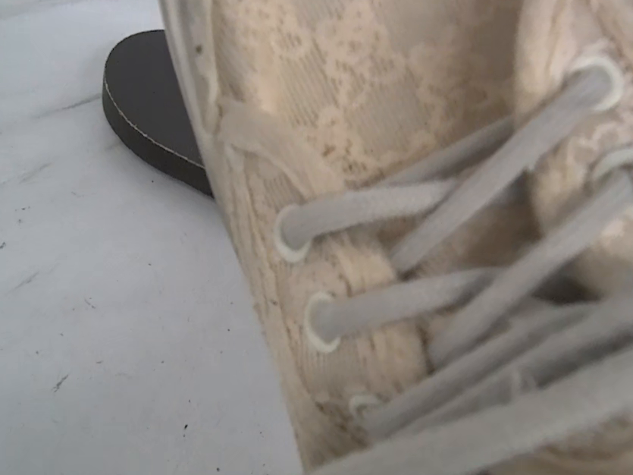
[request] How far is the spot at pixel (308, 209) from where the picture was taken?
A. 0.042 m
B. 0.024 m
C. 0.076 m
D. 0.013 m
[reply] C.
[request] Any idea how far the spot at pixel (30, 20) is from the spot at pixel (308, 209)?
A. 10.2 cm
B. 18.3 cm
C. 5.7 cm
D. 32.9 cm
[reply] D.
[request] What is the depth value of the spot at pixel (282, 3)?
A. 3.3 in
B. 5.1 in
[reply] A.
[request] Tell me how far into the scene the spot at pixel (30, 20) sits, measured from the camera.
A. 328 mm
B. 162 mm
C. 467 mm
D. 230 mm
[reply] A.
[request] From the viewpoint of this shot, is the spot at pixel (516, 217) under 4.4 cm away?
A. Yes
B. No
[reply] B.
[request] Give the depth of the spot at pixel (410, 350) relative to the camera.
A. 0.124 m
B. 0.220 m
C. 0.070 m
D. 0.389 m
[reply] C.
